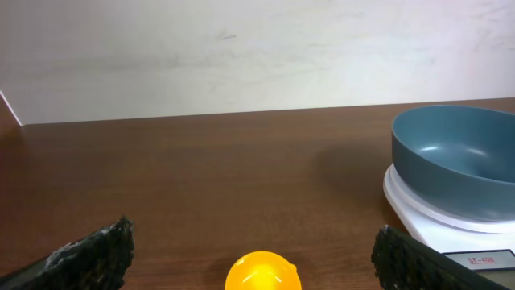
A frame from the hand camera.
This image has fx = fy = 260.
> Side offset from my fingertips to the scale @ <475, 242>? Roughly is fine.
22 centimetres to the right
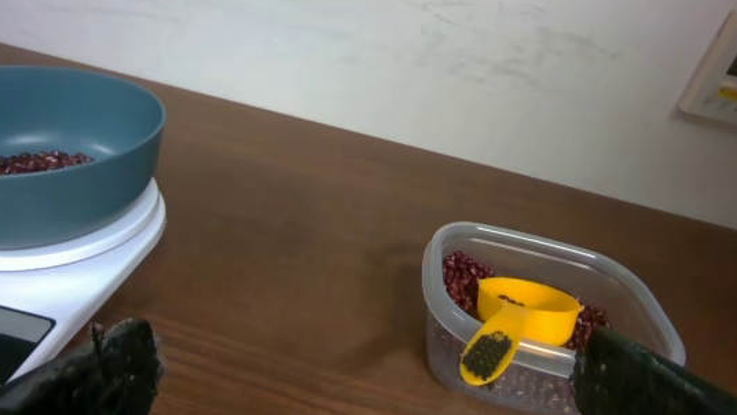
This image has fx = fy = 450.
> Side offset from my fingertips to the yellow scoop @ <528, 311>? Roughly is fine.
9 centimetres to the right
